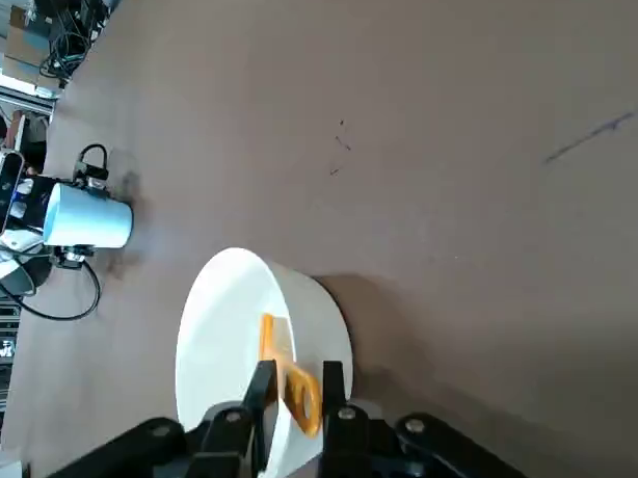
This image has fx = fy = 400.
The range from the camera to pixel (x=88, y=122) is 84.0 cm.
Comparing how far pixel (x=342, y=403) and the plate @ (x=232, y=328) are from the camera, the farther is the plate @ (x=232, y=328).
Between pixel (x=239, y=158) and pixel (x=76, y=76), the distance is 103.1 cm.
